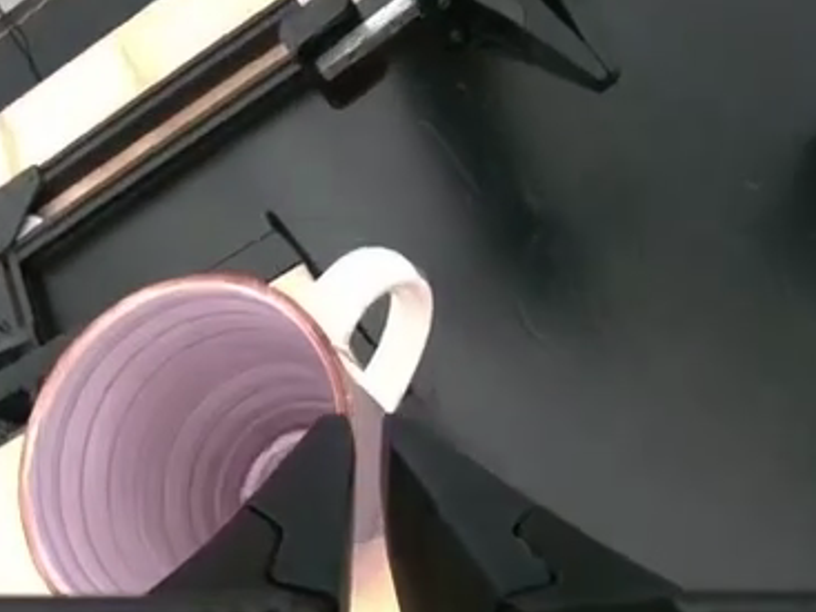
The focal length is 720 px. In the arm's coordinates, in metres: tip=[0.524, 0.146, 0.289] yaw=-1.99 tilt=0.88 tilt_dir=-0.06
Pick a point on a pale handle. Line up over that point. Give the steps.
Pale handle: pixel (372, 274)
Where the gripper would land: (559, 604)
Gap right in the picture ≈ -0.014 m
Gap up in the picture ≈ 0.063 m
Picture right, in the arm's axes = (cos(yaw), sin(yaw)) = (cos(-1.99), sin(-1.99)) = (-0.407, -0.913)
Picture up, in the arm's axes = (-sin(yaw), cos(yaw)) = (0.913, -0.407)
Move = gap right · picture right + gap up · picture up = -0.014 · (-0.407, -0.913) + 0.063 · (0.913, -0.407) = (0.063, -0.013) m
New position = tip + move = (0.524, 0.146) + (0.063, -0.013) = (0.587, 0.133) m
Length of the move = √(0.063² + (-0.013)²) = 0.064 m
Lined up to begin with (within 0.02 m)? 0.064 ≥ 0.02, so no
